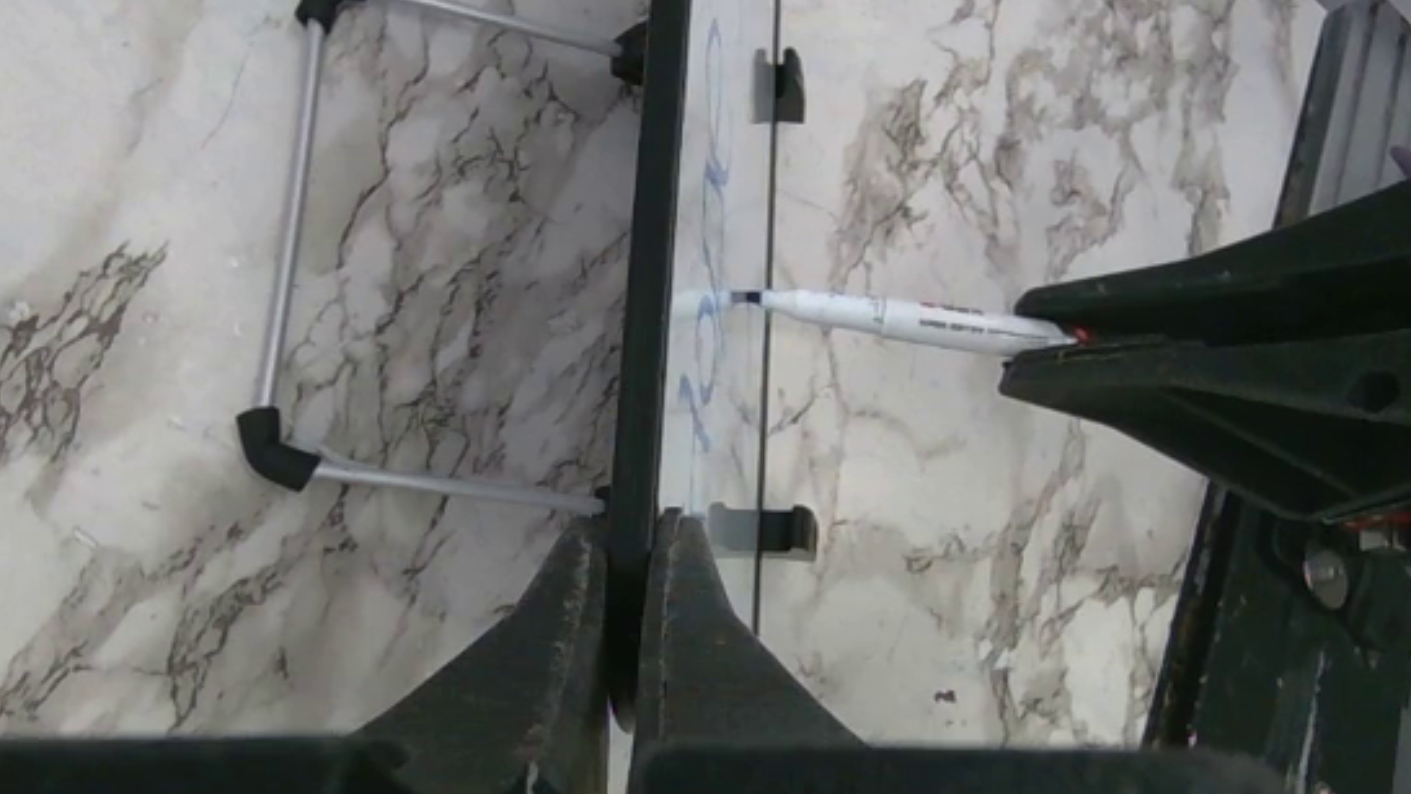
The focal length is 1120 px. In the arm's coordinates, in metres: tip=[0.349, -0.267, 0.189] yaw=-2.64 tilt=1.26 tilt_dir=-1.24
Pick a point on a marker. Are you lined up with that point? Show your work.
Marker: pixel (890, 316)
Where the gripper would land, going straight down: (352, 678)
Offset right in the picture ≈ 0.093 m
Offset up in the picture ≈ 0.077 m
Picture right, in the arm's axes = (cos(yaw), sin(yaw)) = (cos(-2.64), sin(-2.64)) = (-0.877, -0.481)
Picture up, in the arm's axes = (-sin(yaw), cos(yaw)) = (0.481, -0.877)
Move = offset right × picture right + offset up × picture up = 0.093 × (-0.877, -0.481) + 0.077 × (0.481, -0.877) = (-0.045, -0.112) m
Goal = tip + move = (0.349, -0.267) + (-0.045, -0.112) = (0.304, -0.379) m
Distance to move = √((-0.045)² + (-0.112)²) = 0.121 m
Lined up (within 0.02 m)? 0.121 ≥ 0.02, so no
